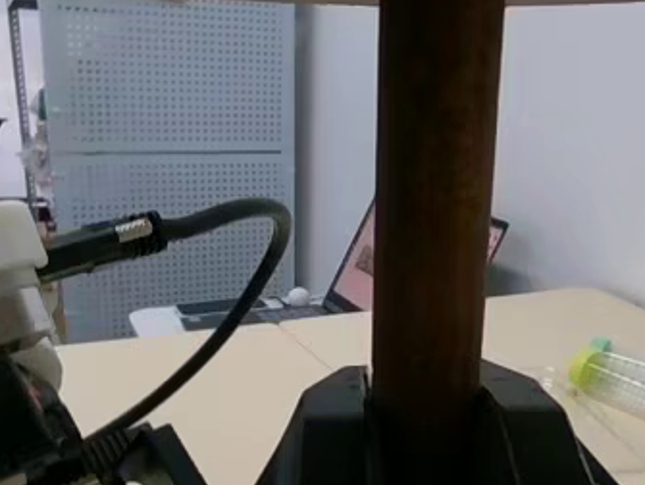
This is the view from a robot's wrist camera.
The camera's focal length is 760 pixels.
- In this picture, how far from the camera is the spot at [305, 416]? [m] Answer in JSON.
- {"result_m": 0.078}
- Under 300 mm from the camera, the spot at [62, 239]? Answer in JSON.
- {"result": true}
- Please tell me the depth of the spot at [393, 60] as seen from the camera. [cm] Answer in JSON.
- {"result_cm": 7.7}
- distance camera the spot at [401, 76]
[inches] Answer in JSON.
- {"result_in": 3.0}
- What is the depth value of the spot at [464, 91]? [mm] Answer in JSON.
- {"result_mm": 75}
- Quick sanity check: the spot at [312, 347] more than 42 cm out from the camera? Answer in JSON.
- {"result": true}
